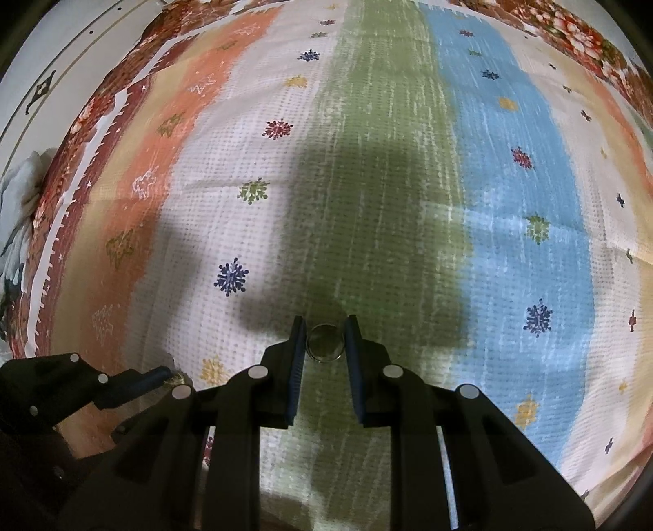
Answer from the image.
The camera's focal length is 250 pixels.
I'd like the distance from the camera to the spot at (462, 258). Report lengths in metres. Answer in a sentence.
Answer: Along the camera's viewing axis, the spot at (462, 258) is 0.126 meters out.
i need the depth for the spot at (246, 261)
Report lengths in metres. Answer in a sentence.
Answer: The z-distance from the camera to the spot at (246, 261) is 0.145 meters.
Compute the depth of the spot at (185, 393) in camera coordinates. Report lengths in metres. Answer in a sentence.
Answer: The spot at (185, 393) appears at a camera distance of 0.063 meters.
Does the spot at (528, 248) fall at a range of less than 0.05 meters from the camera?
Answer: no
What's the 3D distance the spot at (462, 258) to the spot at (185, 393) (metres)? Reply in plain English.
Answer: Straight-line distance, the spot at (462, 258) to the spot at (185, 393): 0.144 meters.
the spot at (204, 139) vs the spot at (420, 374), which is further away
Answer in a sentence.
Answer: In terms of distance to the camera, between the spot at (204, 139) and the spot at (420, 374) the larger belongs to the spot at (204, 139).
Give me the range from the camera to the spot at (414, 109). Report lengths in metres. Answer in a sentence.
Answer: The camera depth at the spot at (414, 109) is 0.157 meters.
